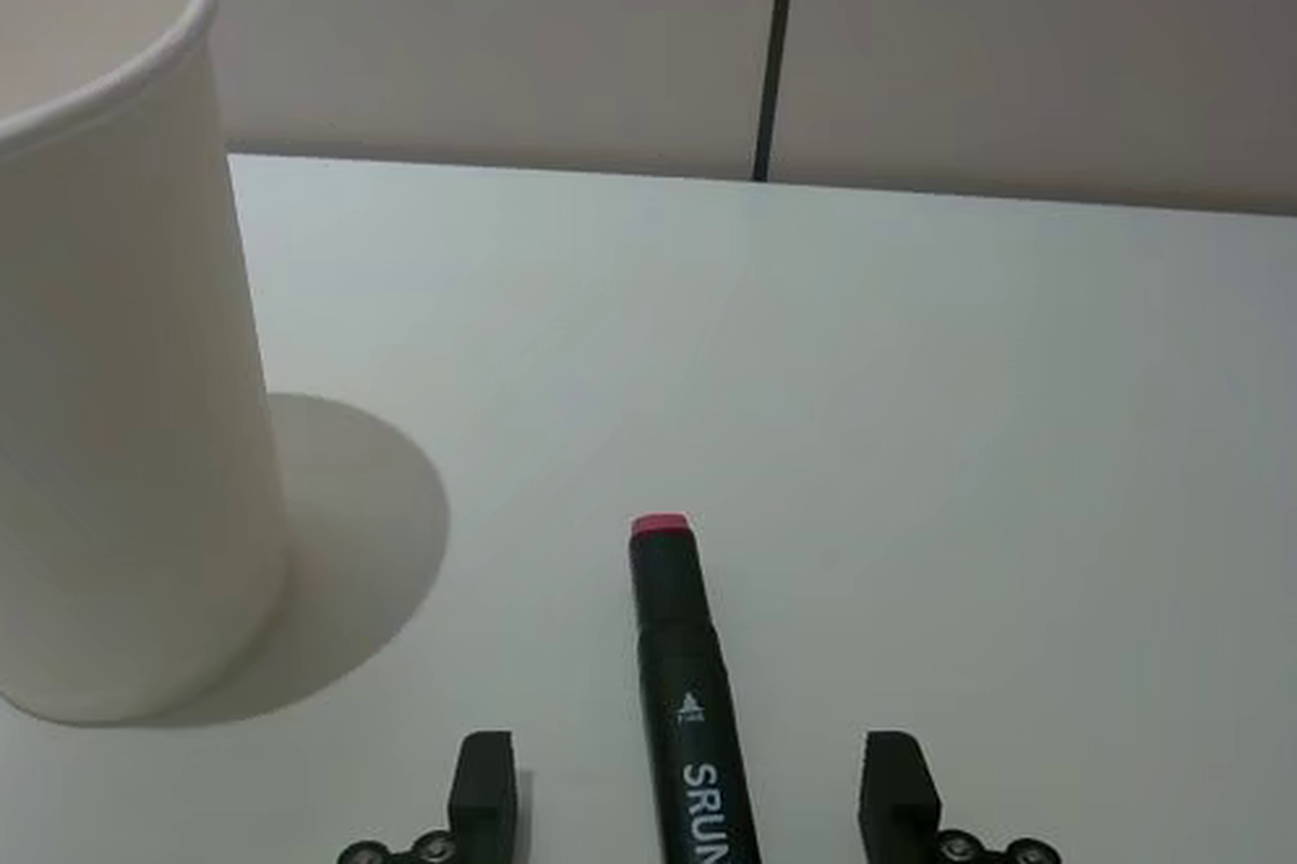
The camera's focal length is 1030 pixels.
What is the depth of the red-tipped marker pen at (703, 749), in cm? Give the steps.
Actual size ≈ 1.4 cm
Endpoints: (653, 758), (738, 743)
Size in the image = sqrt((738 - 653)^2 + (758 - 743)^2) = 86 px
Distance = focal length * actual size / size in the image = 1030 * 1.4 / 86 = 16.8 cm
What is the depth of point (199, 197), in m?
0.136
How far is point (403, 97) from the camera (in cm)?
31.8
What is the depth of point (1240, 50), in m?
0.289
